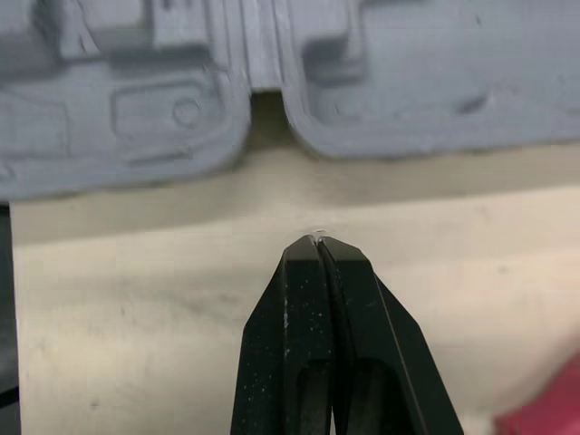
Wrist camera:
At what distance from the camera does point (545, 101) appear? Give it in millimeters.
100 millimeters.
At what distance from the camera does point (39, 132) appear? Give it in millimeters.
97 millimeters.
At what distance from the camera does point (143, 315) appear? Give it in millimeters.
100 millimeters.
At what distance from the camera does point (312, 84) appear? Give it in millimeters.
96 millimeters.
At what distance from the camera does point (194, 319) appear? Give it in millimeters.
101 millimeters.
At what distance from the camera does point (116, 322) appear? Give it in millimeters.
100 millimeters.
